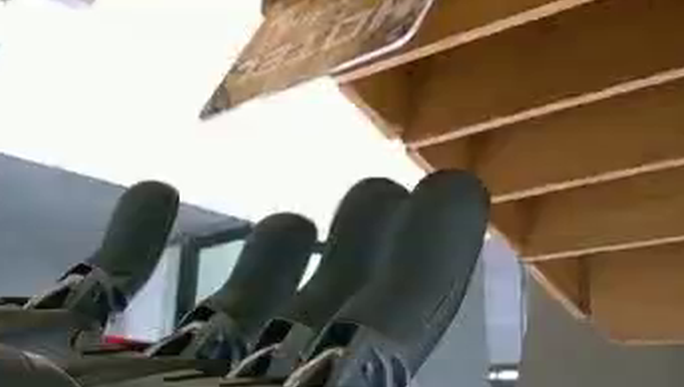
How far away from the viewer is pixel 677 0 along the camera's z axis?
16.7 centimetres

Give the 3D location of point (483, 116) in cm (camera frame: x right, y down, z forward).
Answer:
(3.1, -1.7, 19.4)

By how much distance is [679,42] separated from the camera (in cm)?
16.5

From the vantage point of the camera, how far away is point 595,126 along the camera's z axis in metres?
0.200

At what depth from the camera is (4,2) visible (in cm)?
30.8

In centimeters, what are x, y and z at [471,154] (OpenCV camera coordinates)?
(3.3, -1.0, 22.5)

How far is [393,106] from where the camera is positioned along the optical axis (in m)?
0.209

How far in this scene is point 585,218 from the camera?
0.223m

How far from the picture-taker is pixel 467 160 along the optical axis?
22.5cm

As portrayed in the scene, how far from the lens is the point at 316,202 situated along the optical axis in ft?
2.184

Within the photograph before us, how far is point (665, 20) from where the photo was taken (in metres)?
0.168

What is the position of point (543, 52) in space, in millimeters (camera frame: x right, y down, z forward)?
(43, -30, 188)
